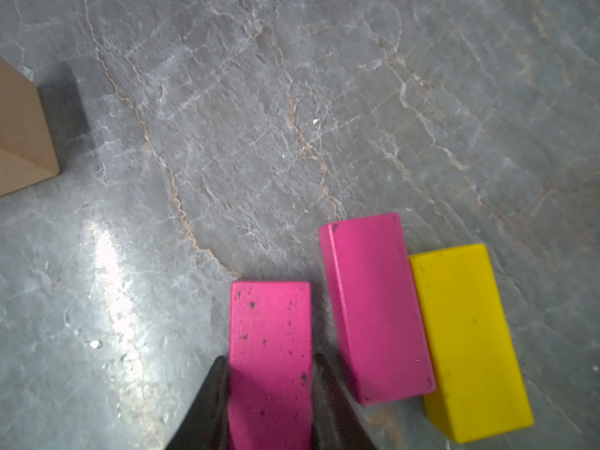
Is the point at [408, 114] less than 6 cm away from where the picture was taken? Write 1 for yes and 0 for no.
0
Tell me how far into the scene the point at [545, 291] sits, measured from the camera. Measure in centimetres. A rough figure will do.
The point at [545, 291] sits about 12 cm away.
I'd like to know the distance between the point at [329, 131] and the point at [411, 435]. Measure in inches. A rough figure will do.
5 in or so.
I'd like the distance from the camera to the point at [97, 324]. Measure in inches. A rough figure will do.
Looks like 4 in.
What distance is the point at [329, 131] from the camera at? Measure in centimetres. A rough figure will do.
12 cm.
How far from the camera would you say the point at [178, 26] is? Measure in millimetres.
112 mm.
